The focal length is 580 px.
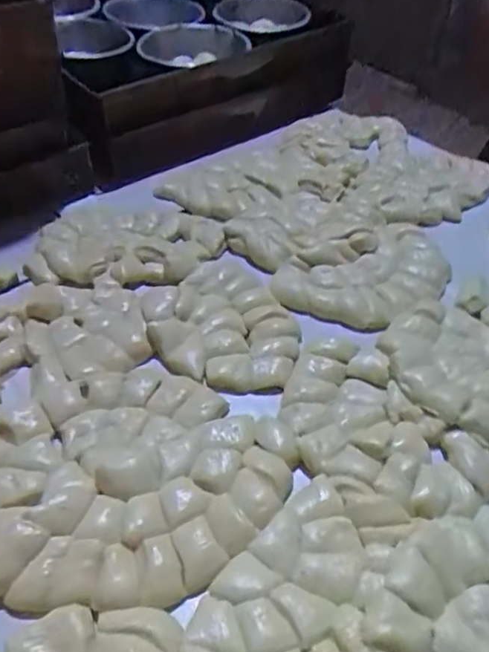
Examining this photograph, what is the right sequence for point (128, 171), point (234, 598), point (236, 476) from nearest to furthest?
1. point (234, 598)
2. point (236, 476)
3. point (128, 171)

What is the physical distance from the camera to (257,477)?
1.472ft

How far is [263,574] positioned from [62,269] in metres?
0.381

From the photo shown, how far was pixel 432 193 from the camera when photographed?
739 millimetres

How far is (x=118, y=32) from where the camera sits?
0.826 meters

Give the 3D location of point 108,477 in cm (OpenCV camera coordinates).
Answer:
(-10.4, 11.6, 44.3)

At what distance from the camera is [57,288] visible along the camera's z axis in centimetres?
58.0

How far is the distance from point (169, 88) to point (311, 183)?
210 mm

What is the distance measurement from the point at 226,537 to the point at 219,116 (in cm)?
58.6

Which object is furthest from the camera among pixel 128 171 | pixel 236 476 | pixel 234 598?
pixel 128 171

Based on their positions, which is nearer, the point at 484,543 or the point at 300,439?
the point at 484,543

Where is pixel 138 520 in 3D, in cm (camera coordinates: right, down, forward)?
(-7.7, 14.1, 42.2)

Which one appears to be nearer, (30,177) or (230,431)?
(230,431)

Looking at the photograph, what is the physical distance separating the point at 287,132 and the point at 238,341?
0.426 meters

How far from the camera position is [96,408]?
49.9 cm

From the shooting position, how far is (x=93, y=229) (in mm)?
677

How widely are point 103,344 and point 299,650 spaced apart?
0.309 m

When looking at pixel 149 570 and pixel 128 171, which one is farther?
pixel 128 171

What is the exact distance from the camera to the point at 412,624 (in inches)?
14.65

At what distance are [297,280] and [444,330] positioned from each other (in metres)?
0.158

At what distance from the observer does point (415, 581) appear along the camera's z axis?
0.387 m

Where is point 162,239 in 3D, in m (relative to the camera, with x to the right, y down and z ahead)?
(-0.096, -0.101, 0.688)

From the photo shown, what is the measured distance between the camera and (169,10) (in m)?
0.979
